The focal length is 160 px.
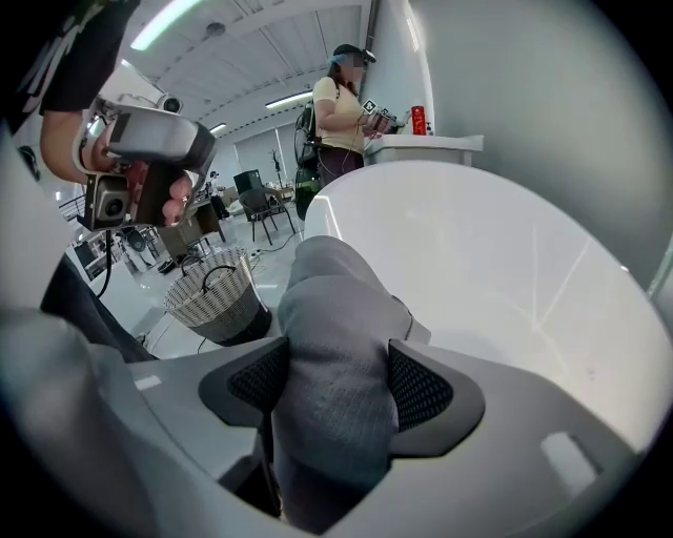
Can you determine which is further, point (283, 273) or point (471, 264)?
point (283, 273)

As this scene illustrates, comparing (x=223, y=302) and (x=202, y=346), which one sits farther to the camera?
(x=202, y=346)

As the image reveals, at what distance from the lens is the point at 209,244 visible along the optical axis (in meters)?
2.285

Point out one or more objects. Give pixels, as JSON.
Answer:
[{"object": "cloth", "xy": [334, 384]}]

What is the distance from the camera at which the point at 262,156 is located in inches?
156.87

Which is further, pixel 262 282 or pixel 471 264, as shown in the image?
pixel 262 282

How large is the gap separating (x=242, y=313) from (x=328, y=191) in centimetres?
64.4

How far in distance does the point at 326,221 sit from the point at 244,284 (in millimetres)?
594

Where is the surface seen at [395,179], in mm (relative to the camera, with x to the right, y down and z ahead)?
(176, -263, 451)

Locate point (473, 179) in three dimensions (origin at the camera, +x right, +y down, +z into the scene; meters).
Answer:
(0.464, -0.289, 0.414)

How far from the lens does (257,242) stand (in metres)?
1.914

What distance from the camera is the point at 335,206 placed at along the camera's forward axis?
0.304 metres

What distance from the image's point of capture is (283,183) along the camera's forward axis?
14.872 feet

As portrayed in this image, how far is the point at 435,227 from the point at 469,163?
0.461 metres

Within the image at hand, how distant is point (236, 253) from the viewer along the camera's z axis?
2.452 ft

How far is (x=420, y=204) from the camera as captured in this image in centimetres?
47.1

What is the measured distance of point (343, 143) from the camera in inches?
28.17

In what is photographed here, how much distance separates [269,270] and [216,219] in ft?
5.489
